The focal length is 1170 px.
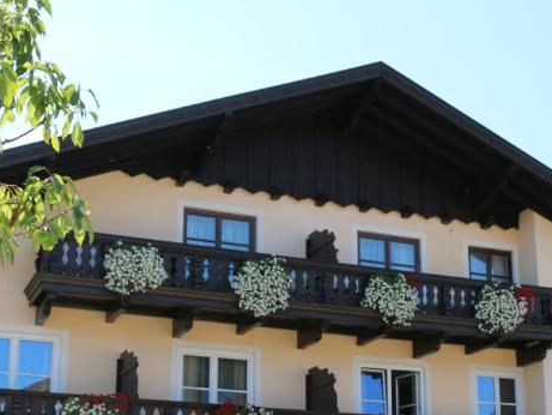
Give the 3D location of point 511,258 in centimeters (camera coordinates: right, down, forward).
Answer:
(479, 103, 2371)

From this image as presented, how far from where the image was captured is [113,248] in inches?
734

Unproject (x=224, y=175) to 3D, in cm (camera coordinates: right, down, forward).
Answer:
(-93, -57, 2138)

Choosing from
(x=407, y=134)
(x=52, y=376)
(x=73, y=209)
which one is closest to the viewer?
(x=73, y=209)

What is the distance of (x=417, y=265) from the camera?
22.7 metres

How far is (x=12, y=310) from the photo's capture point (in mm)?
19076

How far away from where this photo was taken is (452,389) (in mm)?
22046

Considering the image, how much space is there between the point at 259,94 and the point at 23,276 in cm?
510

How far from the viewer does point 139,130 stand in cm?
1956

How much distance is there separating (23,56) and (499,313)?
1527 centimetres

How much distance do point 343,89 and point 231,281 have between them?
4.54 meters

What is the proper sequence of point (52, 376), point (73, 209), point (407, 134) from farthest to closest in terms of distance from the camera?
point (407, 134) → point (52, 376) → point (73, 209)

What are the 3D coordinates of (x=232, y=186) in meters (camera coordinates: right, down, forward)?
(-0.78, -0.38, 21.35)

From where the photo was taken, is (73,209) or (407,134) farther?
(407,134)

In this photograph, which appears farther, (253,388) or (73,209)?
(253,388)

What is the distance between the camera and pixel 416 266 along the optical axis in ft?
74.4

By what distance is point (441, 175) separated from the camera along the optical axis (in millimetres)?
23374

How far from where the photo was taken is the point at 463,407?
72.1ft

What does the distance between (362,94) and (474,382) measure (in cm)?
589

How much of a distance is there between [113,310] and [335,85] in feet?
18.8

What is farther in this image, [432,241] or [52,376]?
[432,241]

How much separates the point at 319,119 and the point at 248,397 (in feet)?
18.4

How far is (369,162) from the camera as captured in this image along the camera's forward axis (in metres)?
22.9
